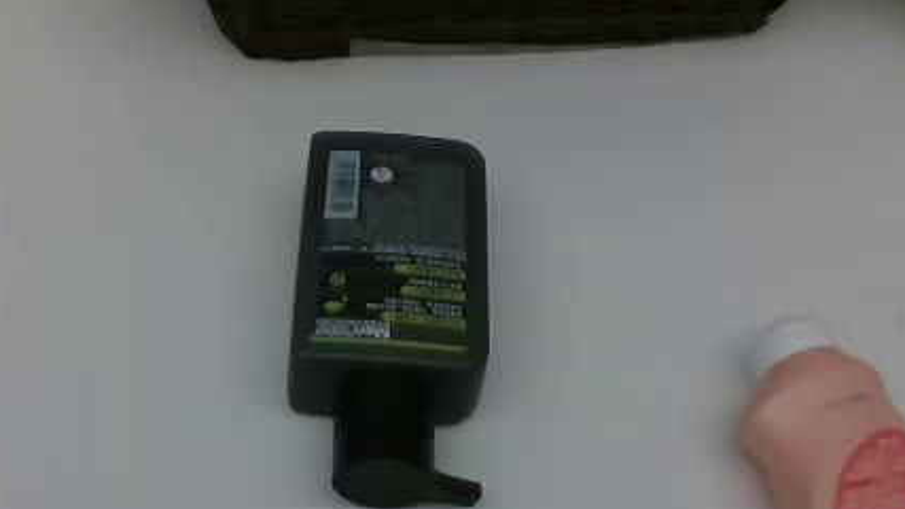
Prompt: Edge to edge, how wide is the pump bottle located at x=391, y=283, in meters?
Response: 0.063 m or so.

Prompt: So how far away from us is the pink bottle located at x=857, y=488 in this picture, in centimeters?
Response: That's 38.8 cm.

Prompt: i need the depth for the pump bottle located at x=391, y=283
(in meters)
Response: 0.419 m.

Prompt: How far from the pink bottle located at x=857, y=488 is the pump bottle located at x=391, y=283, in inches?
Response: Around 6.1 in.

